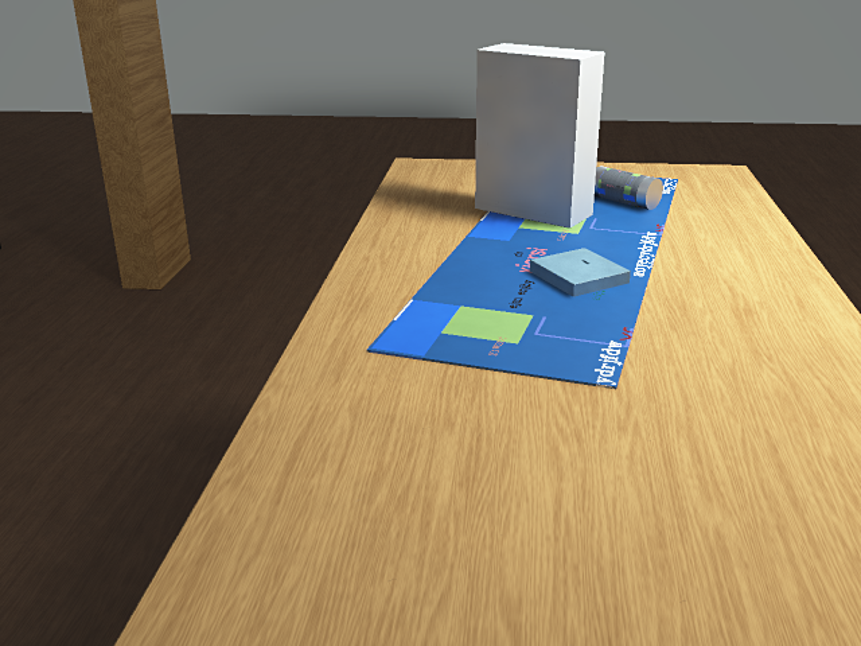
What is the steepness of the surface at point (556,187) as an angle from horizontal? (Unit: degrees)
90

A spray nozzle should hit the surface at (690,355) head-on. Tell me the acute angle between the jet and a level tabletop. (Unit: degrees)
90

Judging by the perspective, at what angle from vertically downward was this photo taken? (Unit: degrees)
65

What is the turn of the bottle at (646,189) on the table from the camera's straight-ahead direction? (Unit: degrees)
45

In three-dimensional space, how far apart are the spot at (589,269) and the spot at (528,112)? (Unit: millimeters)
269

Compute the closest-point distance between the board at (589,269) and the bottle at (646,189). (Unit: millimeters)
210

